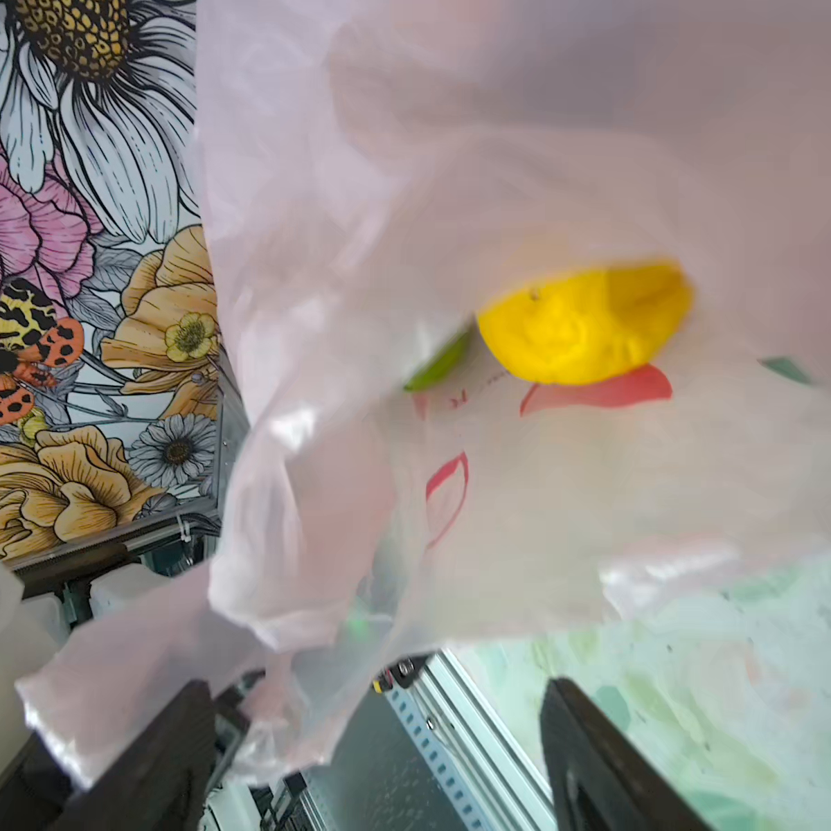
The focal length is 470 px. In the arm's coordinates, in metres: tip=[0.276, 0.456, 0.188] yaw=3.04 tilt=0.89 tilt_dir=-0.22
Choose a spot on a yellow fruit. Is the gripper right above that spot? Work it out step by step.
Yellow fruit: at (577, 330)
Spot straight below the gripper: (694, 470)
Gap right in the image ≈ -0.026 m
Gap up in the image ≈ 0.056 m
Image right, in the arm's axes = (cos(yaw), sin(yaw)) = (cos(3.04), sin(3.04)) = (-0.995, 0.101)
Image up, in the arm's axes = (-sin(yaw), cos(yaw)) = (-0.101, -0.995)
Move = gap right × image right + gap up × image up = -0.026 × (-0.995, 0.101) + 0.056 × (-0.101, -0.995) = (0.020, -0.058) m
Goal = tip + move = (0.276, 0.456) + (0.020, -0.058) = (0.296, 0.398) m
Distance to move = √(0.020² + (-0.058)²) = 0.061 m
Lined up (within 0.02 m)? 0.061 ≥ 0.02, so no
